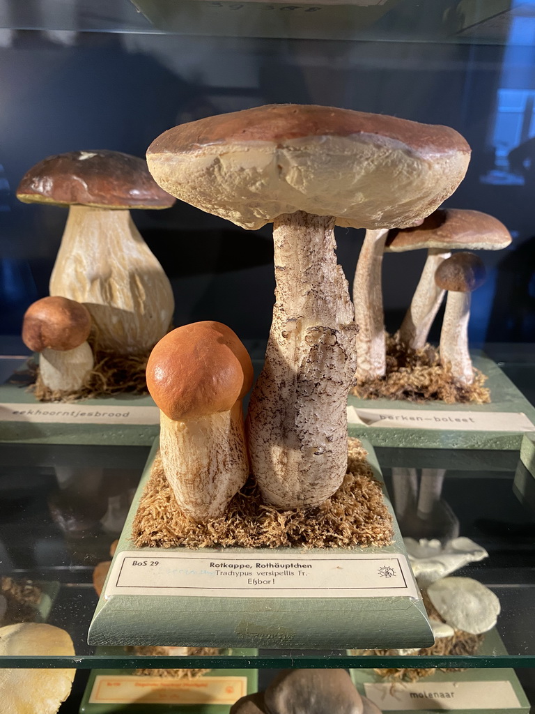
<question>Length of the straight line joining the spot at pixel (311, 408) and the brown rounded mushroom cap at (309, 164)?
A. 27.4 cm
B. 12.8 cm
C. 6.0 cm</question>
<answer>B.</answer>
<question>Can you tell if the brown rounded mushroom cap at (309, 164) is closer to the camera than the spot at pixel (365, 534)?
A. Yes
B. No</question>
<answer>A.</answer>
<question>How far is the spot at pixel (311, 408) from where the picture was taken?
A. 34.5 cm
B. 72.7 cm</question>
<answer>A.</answer>
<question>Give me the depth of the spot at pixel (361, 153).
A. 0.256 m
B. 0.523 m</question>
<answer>A.</answer>
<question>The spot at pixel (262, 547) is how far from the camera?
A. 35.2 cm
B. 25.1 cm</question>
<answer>A.</answer>
